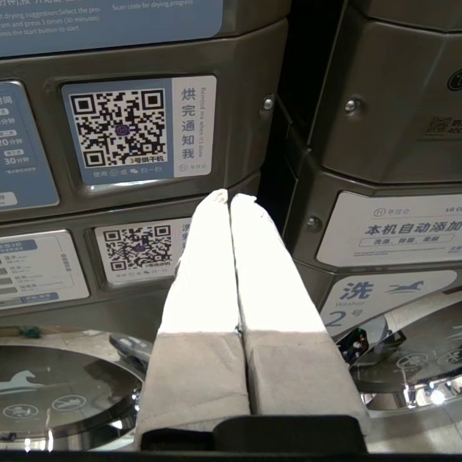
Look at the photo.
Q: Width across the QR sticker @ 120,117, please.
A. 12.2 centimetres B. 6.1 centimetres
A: B
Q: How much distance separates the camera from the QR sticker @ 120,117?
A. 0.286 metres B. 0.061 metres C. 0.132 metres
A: A
